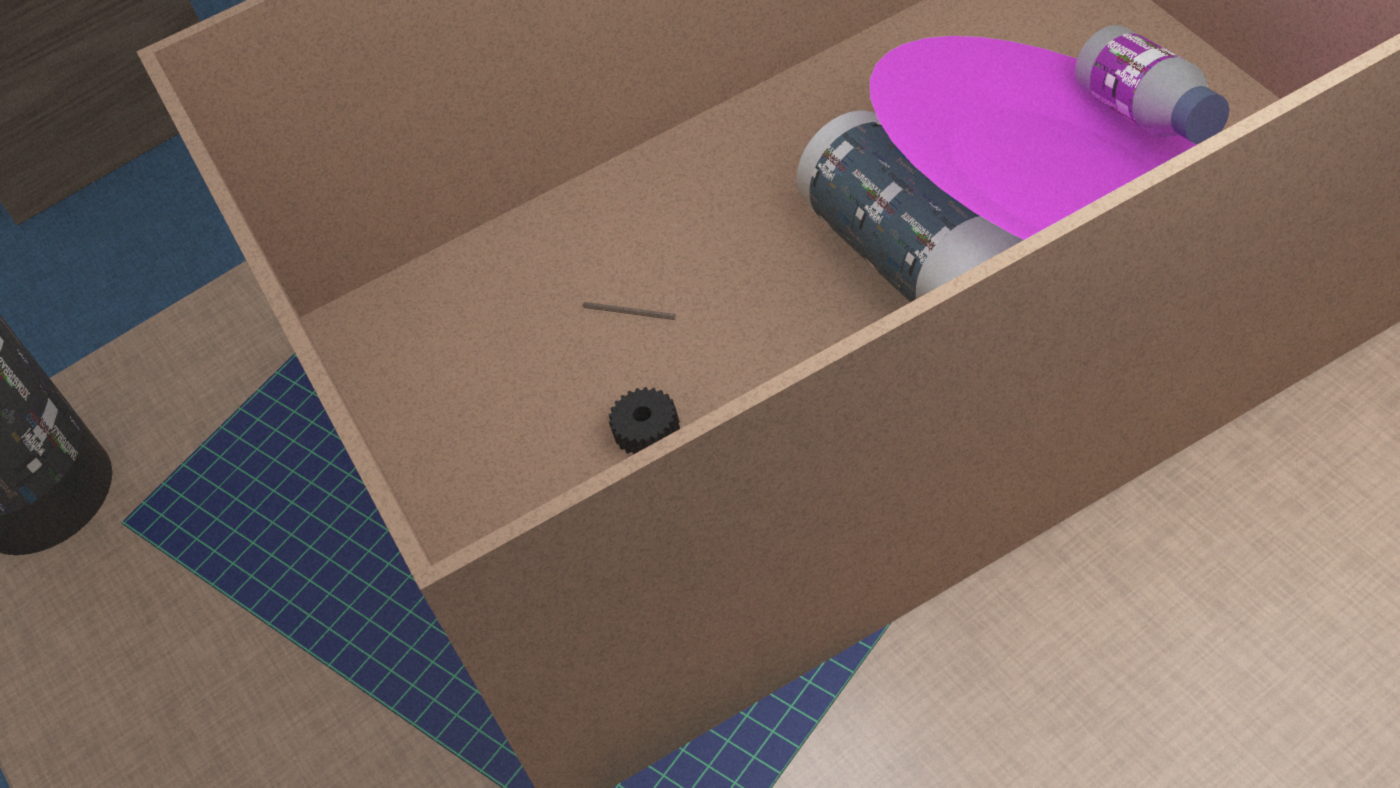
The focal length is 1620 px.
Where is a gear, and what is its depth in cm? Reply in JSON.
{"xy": [643, 419], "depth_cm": 92.4}
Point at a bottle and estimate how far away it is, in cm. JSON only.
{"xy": [1150, 85], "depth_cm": 92.3}
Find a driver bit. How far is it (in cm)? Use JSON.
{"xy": [629, 310], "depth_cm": 97.6}
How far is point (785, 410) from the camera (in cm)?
65.8
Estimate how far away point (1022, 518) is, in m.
0.82
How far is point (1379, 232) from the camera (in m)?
0.81
